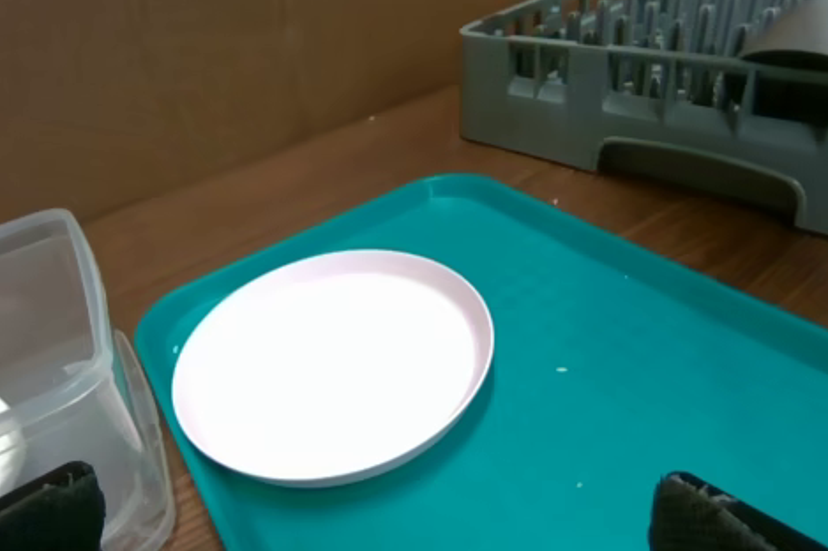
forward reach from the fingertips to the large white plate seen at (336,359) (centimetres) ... 22.3
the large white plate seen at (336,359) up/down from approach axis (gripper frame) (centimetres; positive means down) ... 11.7
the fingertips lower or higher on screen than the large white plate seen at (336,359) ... lower
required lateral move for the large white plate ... left
